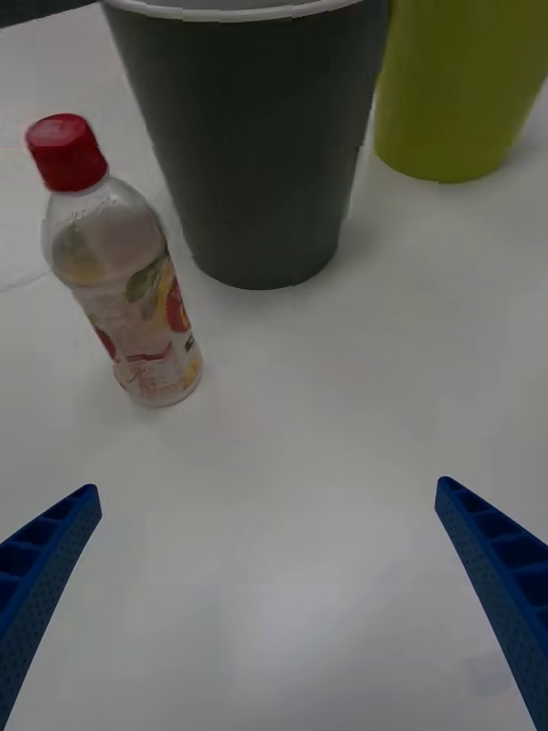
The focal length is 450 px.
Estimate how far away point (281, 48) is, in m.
0.237
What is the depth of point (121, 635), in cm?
27.3
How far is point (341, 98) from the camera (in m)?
0.279
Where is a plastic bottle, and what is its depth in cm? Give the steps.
Position in the image: (105, 242)
Edges: (67, 285), (161, 229)
Apparent size = √((161 − 67)² + (285 − 229)²) = 109 px
Physical size ≈ 6.1 cm
Distance from the camera = focal length × physical size / apparent size = 450 × 6.1 / 109 = 25.2 cm
